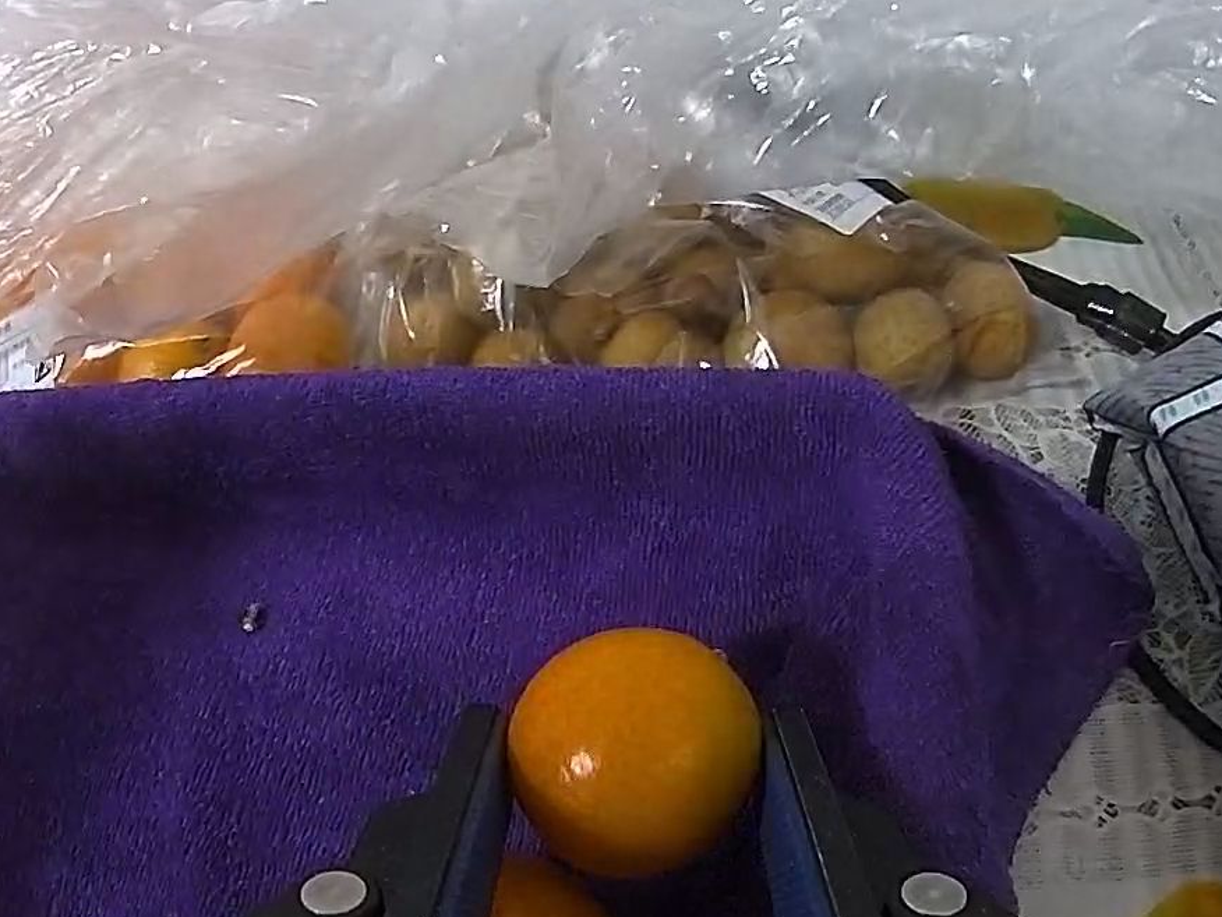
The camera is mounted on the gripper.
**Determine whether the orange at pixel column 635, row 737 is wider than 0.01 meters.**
yes

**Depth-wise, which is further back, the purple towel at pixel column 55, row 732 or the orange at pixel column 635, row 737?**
the purple towel

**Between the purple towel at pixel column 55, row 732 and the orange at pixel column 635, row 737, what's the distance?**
0.138 meters

